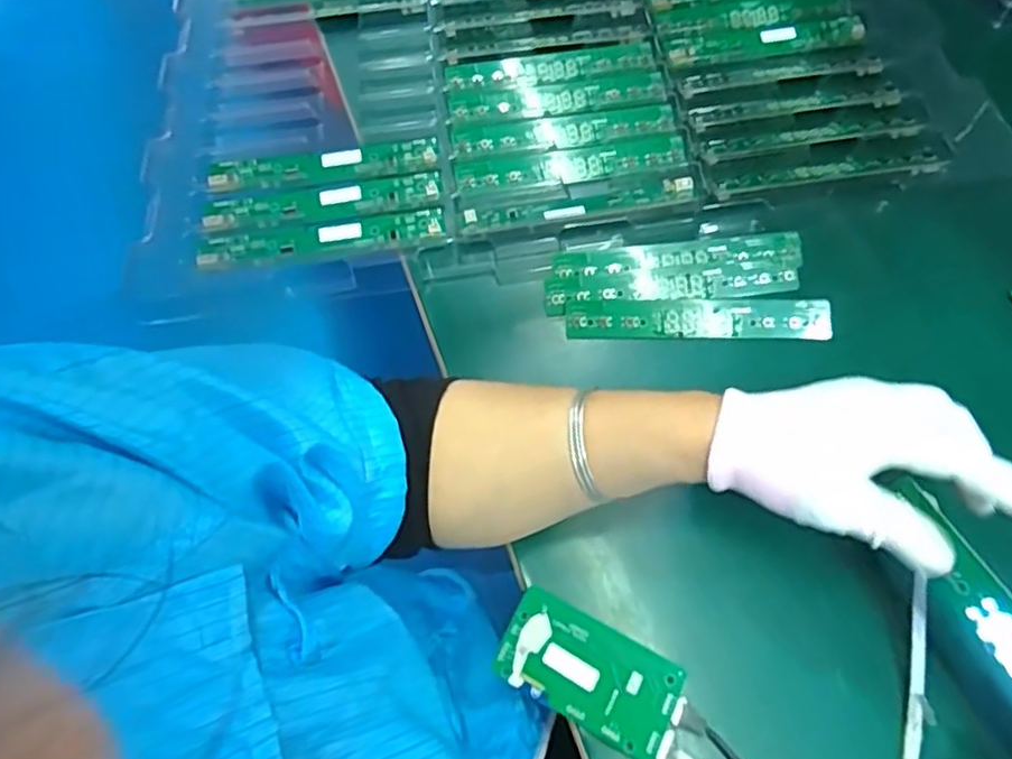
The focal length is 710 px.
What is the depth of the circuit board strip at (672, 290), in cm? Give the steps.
Endpoints: (546, 301), (799, 279)
True size ≈ 17.9 cm
Size in pixels = sqrt((799 - 546)^2 + (301 - 279)^2) = 254 px
Distance from the camera = focal length * true size / size in pixels = 710 * 17.9 / 254 = 50.0 cm
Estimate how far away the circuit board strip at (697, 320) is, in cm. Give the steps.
Endpoints: (564, 320), (831, 320)
True size ≈ 18.4 cm
Size in pixels = 831 - 564 = 267 px
Distance from the camera = focal length * true size / size in pixels = 710 * 18.4 / 267 = 48.9 cm
